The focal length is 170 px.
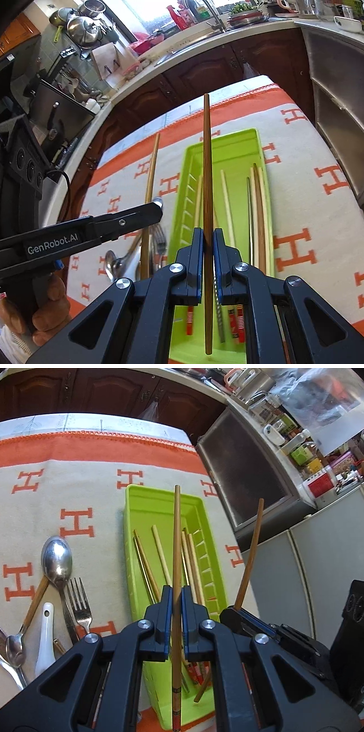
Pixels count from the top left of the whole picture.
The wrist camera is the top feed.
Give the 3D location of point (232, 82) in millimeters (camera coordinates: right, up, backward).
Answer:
(244, 530, -772)

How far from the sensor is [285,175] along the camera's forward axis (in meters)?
0.208

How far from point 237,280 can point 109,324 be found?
0.061 m

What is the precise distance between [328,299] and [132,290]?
0.632 feet

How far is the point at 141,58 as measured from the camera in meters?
1.107

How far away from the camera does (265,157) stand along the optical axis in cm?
24.3

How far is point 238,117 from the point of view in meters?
0.334

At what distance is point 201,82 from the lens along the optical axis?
79.6 cm

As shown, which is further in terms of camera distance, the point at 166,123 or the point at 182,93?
the point at 182,93

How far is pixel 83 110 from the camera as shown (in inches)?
32.79

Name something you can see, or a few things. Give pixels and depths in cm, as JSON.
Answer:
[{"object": "darker wooden chopstick", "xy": [207, 168], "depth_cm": 13.6}]

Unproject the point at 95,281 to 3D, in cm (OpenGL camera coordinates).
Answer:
(-20.6, -21.8, -30.7)

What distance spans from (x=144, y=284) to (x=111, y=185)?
1.470 ft

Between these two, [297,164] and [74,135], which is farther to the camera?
[74,135]

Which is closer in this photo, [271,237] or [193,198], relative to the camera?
[271,237]

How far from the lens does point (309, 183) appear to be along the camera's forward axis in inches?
7.14

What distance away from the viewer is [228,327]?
139 mm

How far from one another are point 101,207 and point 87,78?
101.4cm
